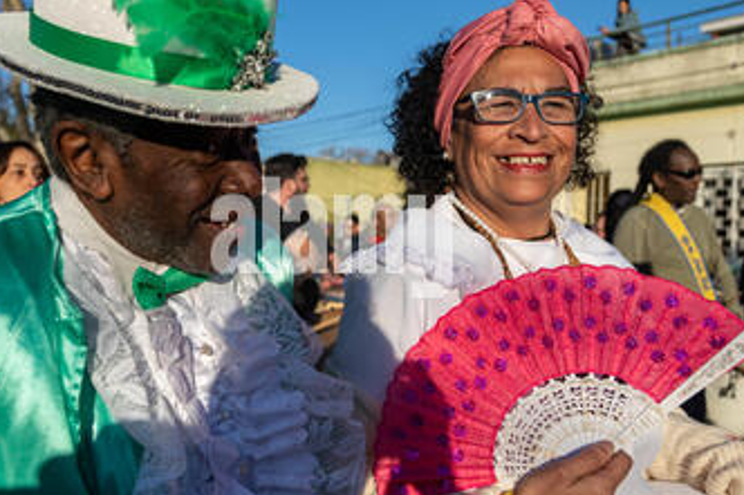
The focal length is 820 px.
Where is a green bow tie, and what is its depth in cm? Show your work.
Pixel: (160, 285)
Edges: (133, 292), (207, 278)
Span in the image = √((207 - 133)² + (292 - 278)²) = 75 px
Actual span ≈ 7.1 cm
Distance = focal length × actual span / span in the image = 820 × 7.1 / 75 = 77.6 cm
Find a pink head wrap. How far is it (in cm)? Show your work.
Pixel: (507, 34)
Edges: (440, 81), (572, 23)
Span in the image = √((572 - 440)² + (81 - 23)²) = 144 px
Actual span ≈ 17.2 cm
Distance = focal length × actual span / span in the image = 820 × 17.2 / 144 = 97.9 cm
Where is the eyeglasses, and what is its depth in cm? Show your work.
Pixel: (516, 101)
Edges: (458, 101), (586, 106)
Span in the image = √((586 - 458)² + (106 - 101)²) = 128 px
Actual span ≈ 15.3 cm
Distance = focal length × actual span / span in the image = 820 × 15.3 / 128 = 98.0 cm
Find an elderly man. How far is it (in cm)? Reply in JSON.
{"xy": [110, 303], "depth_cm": 73.8}
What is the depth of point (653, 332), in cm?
85.2
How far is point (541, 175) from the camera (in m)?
0.995
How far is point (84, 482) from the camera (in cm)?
66.4
